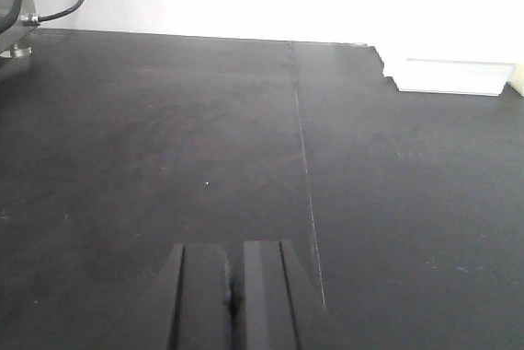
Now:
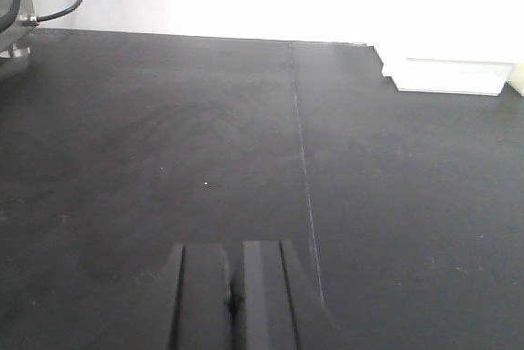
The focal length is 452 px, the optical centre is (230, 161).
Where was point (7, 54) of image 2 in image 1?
[9, 54]
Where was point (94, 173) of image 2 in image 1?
[95, 173]
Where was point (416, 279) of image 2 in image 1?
[418, 279]
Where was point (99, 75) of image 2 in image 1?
[100, 75]
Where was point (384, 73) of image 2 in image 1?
[385, 73]
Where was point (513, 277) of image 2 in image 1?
[514, 277]
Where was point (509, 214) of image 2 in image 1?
[510, 214]
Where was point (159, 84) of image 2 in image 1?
[160, 84]
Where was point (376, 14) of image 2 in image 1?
[377, 14]
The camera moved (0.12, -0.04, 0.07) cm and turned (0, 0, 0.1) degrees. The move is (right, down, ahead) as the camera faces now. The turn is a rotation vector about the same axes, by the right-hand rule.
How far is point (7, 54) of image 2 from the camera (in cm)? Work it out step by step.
Same point in image 1: (9, 54)
Lens distortion: small
Without the rotation = (9, 54) rotated by (0, 0, -0.1) degrees = (9, 54)
Shift in x = 9 - 7 = 2 px, too small to triangulate
Estimated depth ~ 67.3 cm
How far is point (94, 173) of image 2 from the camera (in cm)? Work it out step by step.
Same point in image 1: (95, 173)
Lens distortion: small
Without the rotation = (95, 173) rotated by (0, 0, -0.1) degrees = (95, 173)
Shift in x = 95 - 94 = 1 px, too small to triangulate
Estimated depth ~ 42.2 cm
